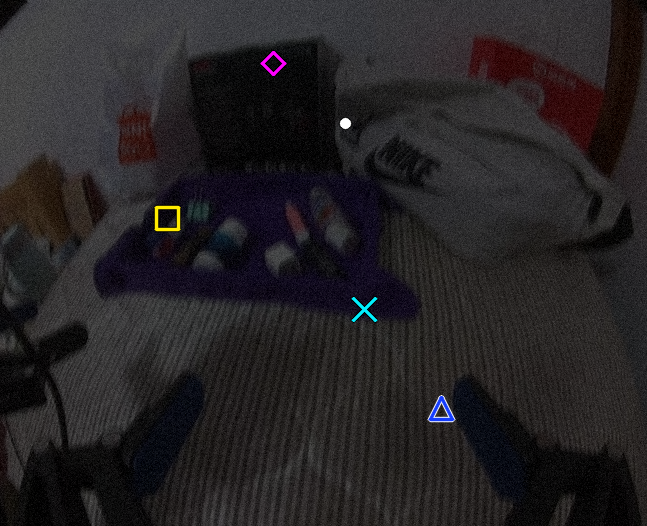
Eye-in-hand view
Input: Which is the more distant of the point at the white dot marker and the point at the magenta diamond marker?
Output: point at the white dot marker
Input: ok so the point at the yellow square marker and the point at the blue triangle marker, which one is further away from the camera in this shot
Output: point at the yellow square marker
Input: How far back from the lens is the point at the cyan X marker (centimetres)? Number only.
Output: 27.7
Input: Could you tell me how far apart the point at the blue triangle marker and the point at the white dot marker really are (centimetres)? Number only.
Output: 40.9
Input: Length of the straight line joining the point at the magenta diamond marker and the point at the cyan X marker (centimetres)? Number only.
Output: 36.9
